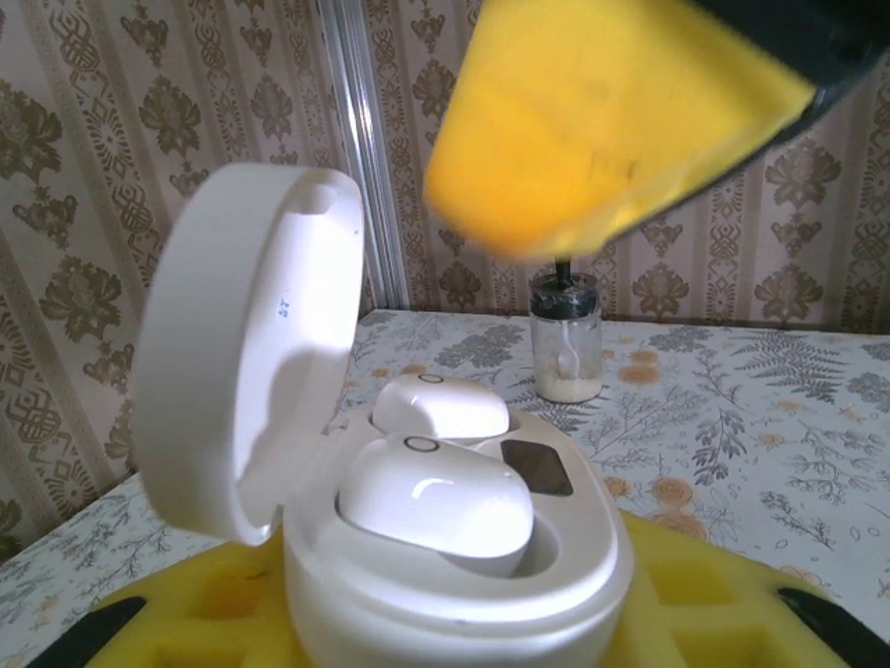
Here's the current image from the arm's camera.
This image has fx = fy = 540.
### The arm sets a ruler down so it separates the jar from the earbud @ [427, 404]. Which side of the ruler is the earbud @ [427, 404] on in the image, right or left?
left

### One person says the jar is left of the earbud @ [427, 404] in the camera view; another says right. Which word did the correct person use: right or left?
right

